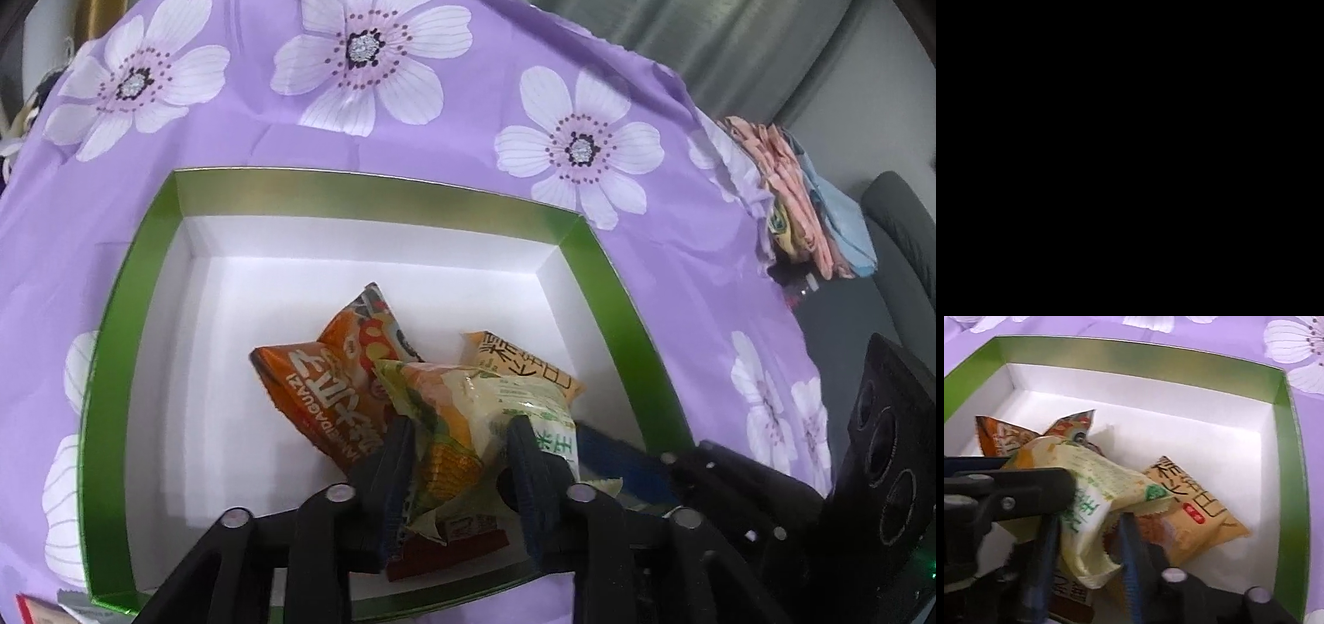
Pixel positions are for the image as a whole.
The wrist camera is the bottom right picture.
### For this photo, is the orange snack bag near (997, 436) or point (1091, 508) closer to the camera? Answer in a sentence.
Point (1091, 508) sits closer.

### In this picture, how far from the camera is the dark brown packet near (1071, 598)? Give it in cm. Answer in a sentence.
I'd estimate 14.9 centimeters.

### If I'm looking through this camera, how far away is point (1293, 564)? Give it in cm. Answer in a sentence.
The camera is 11.2 centimeters from point (1293, 564).

